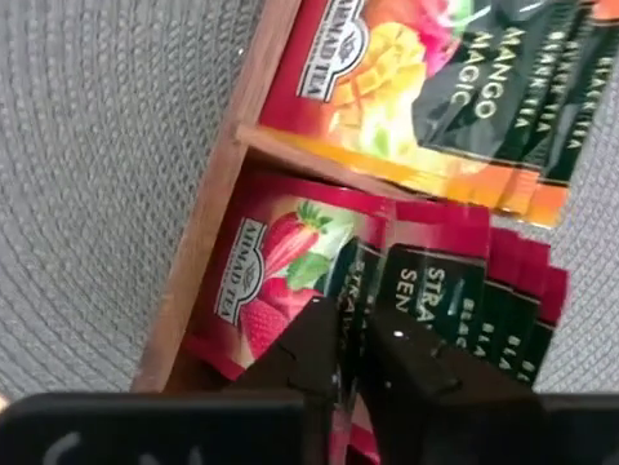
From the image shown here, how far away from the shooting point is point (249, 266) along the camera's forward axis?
0.376 feet

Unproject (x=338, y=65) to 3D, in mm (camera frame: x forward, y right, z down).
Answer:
(112, 8, -44)

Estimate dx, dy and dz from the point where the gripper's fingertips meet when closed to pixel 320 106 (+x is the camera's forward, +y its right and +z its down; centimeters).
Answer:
(0.4, -0.7, -5.3)

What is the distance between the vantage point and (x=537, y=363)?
0.089m

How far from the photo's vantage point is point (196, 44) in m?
0.136

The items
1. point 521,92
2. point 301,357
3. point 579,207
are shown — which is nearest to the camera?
point 301,357

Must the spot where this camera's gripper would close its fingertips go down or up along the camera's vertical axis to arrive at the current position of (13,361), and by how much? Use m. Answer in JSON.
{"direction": "down", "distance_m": 0.021}

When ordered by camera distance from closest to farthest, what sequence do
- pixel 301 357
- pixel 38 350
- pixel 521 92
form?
pixel 301 357, pixel 521 92, pixel 38 350

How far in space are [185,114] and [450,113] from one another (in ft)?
0.270

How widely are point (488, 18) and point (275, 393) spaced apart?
0.106m

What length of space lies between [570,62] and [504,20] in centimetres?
1.9

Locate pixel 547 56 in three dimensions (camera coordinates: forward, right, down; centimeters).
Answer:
(10.0, 5.6, -4.2)

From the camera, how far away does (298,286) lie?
0.350 feet

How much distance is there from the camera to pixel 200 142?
0.455ft

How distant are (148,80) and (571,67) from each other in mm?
118

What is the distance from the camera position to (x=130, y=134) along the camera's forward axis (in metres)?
0.132

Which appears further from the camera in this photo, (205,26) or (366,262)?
(205,26)

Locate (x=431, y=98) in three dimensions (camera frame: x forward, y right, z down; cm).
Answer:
(10.6, 3.1, -3.3)

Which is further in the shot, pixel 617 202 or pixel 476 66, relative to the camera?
pixel 617 202

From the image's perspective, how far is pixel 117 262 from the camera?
0.134m

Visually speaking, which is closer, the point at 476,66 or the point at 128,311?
the point at 476,66

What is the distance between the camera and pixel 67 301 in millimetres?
132

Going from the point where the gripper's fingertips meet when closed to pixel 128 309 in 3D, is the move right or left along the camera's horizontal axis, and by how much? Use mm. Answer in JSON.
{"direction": "left", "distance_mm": 68}

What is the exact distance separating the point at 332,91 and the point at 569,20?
0.191 ft

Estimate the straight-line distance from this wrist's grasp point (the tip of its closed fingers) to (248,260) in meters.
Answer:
0.030

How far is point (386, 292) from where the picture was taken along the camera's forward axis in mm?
99

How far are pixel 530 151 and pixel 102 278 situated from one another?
128mm
